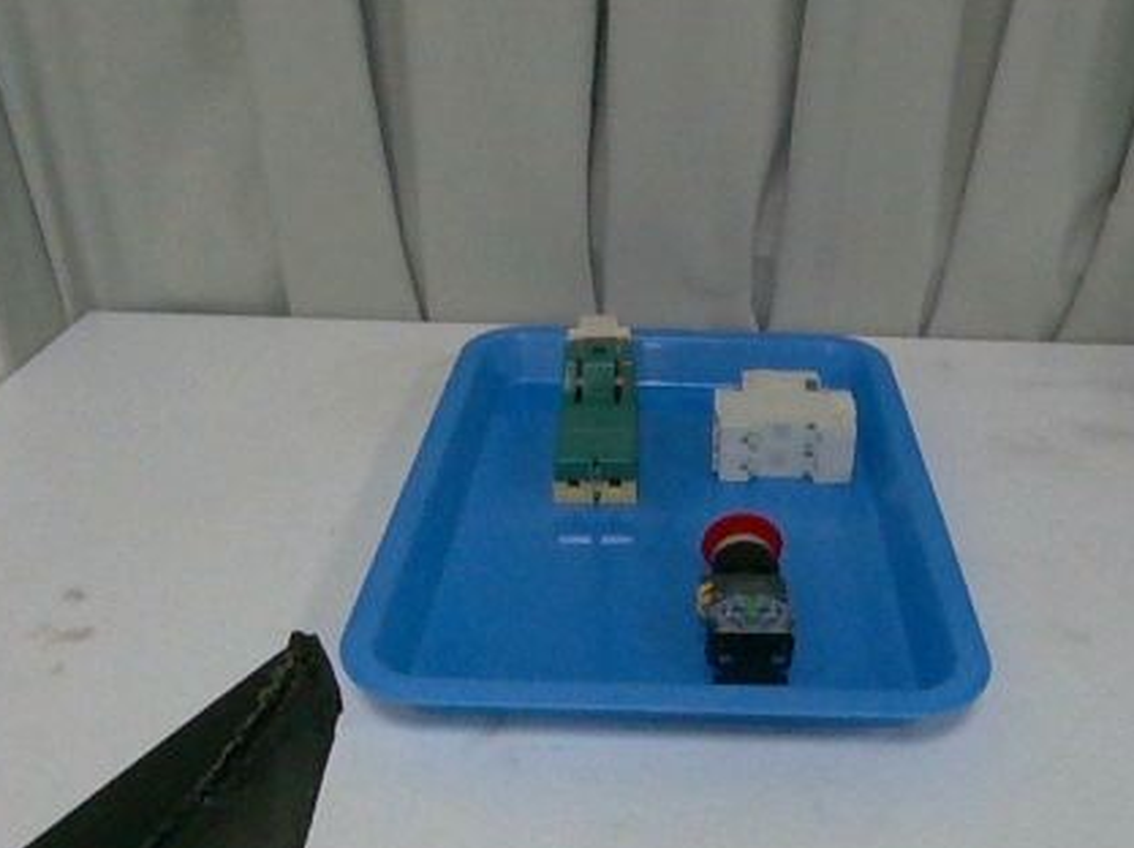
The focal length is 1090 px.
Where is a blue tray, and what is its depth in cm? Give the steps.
Pixel: (507, 602)
Opposite edges: (393, 517), (945, 532)
Size in the image = sqrt((945 - 393)^2 + (532 - 517)^2) = 552 px
True size: about 25.9 cm
Distance = focal length * true size / size in the image = 1090 * 25.9 / 552 = 51.1 cm
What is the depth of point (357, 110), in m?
0.66
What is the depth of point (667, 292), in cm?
73.3
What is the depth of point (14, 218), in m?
0.70
